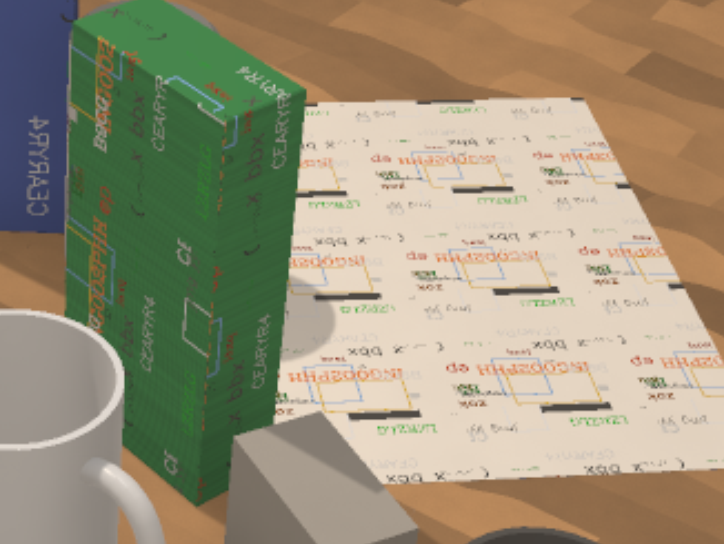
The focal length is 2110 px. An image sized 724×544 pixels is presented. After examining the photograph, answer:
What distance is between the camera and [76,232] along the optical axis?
836mm

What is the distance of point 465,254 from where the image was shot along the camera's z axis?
1007 mm

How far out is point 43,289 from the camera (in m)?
0.951

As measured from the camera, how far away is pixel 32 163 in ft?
3.158

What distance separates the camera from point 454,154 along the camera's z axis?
1.078 m

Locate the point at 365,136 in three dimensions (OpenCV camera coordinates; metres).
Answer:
(0.002, -0.069, 1.084)

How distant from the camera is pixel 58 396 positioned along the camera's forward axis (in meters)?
0.796

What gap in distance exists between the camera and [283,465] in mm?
782

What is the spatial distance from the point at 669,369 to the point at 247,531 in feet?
0.785

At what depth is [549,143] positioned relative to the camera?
43.14 inches

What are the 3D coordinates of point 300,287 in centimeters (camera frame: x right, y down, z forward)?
(-2.8, 0.7, 97.2)

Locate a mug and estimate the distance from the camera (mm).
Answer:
(18,507), 730 mm

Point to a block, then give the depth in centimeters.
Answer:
[318,540], 75.1 centimeters
